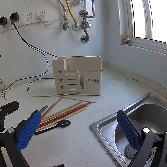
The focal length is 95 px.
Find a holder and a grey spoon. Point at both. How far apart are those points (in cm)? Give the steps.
Holder: pixel (77, 77), depth ~ 40.4 cm
Grey spoon: pixel (43, 108), depth ~ 36.8 cm
Offset in the image plane ~ 19.5 cm
Depth offset = 40.4 - 36.8 = 3.6 cm
Total distance = sqrt(offset in the image plane**2 + depth offset**2) = sqrt(19.5**2 + 3.6**2) = 19.8 cm
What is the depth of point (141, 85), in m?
0.487
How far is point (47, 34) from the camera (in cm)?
53.5
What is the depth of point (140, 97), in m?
0.383
